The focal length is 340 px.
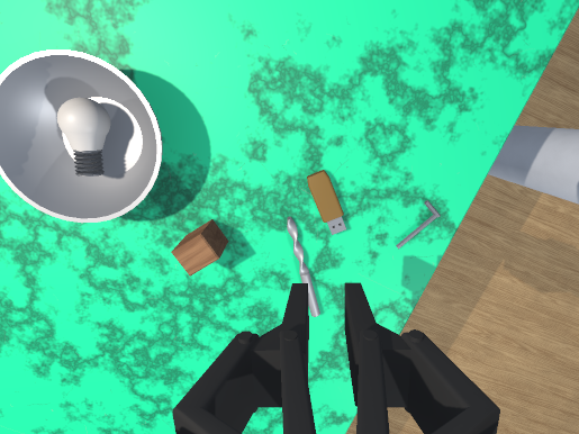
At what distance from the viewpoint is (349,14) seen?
21.9 centimetres

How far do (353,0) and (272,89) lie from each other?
0.079 m

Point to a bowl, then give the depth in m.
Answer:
(47, 151), 0.241 m

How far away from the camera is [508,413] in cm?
112.4

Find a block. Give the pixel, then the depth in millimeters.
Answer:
[200,247], 235 millimeters

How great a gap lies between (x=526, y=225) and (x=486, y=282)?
200 millimetres

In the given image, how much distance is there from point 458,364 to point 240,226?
108.7 centimetres

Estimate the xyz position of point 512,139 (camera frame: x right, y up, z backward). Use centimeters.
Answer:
(33.2, 11.5, -48.1)

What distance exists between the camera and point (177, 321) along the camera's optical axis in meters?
0.292

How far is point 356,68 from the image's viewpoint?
9.02 inches

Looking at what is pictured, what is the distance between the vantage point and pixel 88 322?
29.4 centimetres

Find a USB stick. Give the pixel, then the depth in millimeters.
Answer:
(326,200), 249 millimeters

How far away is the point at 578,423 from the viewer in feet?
3.717

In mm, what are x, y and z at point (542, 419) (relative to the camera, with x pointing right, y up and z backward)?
(850, -677, -1130)

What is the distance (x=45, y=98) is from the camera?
8.97 inches

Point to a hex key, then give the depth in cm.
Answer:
[422,226], 26.0 cm

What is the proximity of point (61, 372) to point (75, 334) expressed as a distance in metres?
0.041

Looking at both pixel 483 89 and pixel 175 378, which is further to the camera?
pixel 175 378

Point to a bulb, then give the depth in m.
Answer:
(84,133), 0.218 m

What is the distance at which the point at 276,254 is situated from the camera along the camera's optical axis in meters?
0.273
